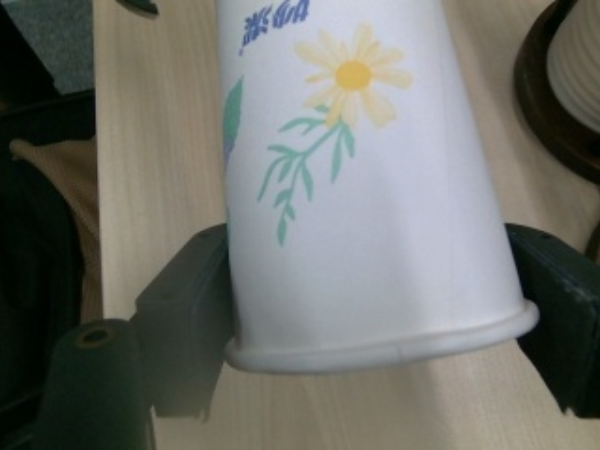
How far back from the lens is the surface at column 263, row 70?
~6.2 cm
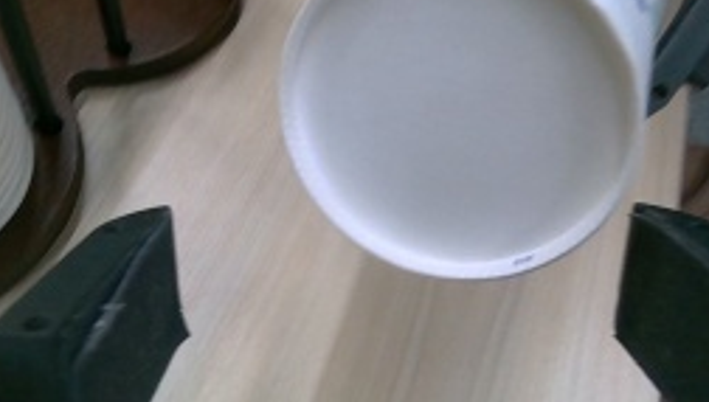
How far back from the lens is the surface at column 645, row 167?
~25.1 cm
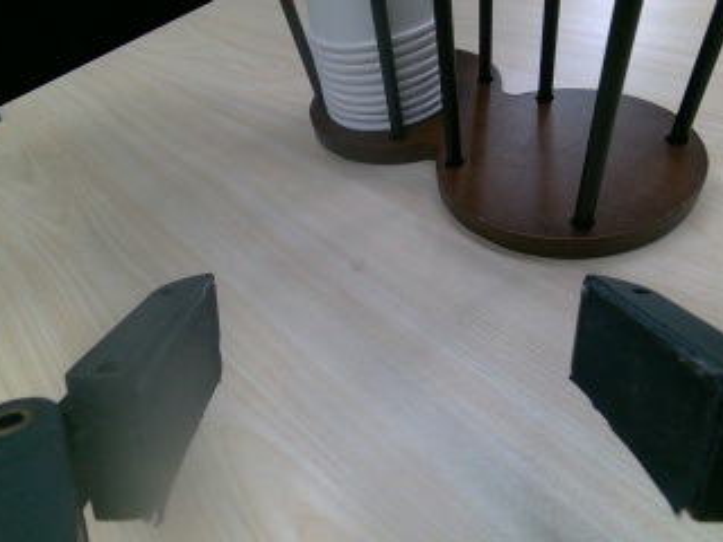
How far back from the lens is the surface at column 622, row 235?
~17.8 cm
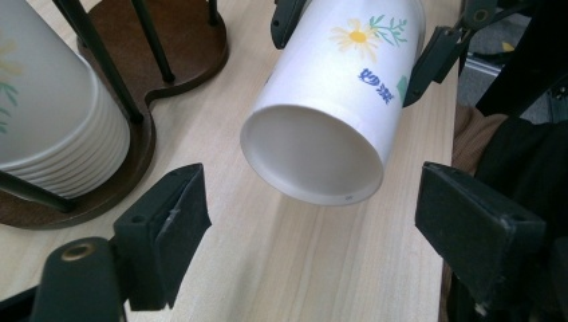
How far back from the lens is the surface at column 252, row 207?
~18.5 cm
